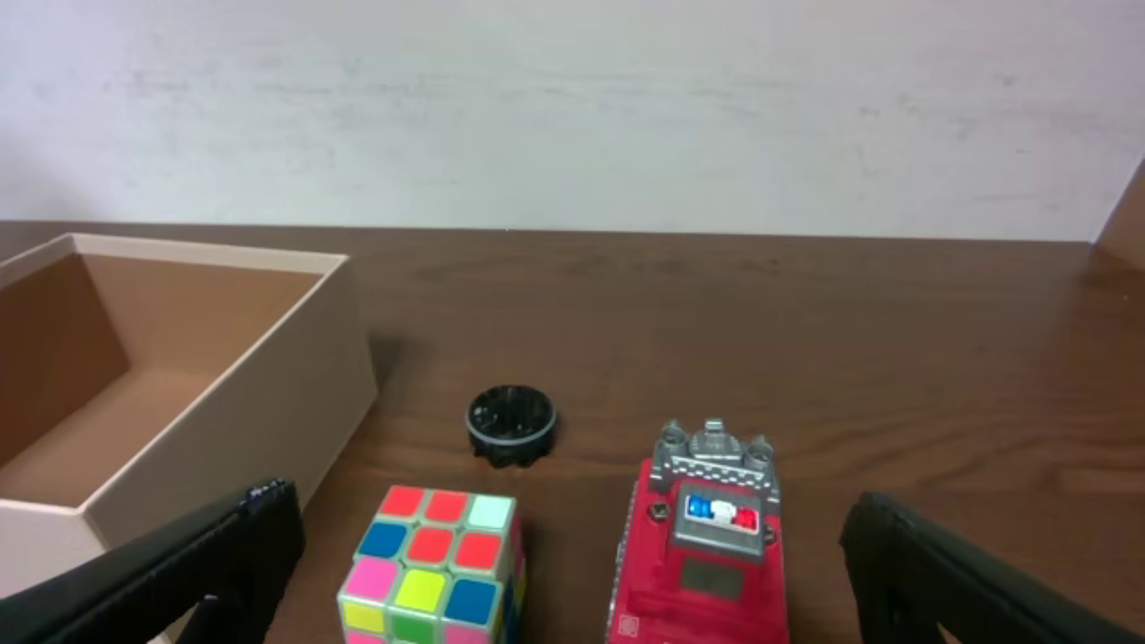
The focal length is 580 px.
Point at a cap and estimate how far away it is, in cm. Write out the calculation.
Position in the image: (514, 421)
Edge pixels: (467, 426), (557, 426)
Span in the image = 557 - 467 = 90 px
True span ~ 5.1 cm
Distance = focal length * true span / span in the image = 580 * 5.1 / 90 = 32.9 cm
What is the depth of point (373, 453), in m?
0.339
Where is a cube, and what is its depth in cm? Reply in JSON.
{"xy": [430, 564], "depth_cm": 21.2}
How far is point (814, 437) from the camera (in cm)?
35.6
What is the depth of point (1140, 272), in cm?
56.4
